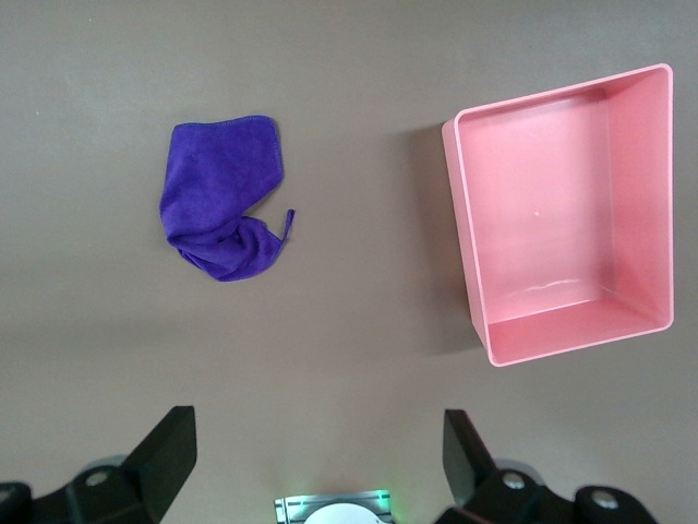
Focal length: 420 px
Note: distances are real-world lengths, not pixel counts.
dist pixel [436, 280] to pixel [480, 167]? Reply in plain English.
I'd say 0.168 m.
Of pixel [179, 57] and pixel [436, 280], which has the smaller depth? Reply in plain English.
It's pixel [179, 57].
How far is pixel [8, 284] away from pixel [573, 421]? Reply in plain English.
roughly 0.894 m
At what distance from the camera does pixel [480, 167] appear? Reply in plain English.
0.571 m.
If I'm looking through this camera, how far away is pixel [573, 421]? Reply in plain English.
0.696 m from the camera.
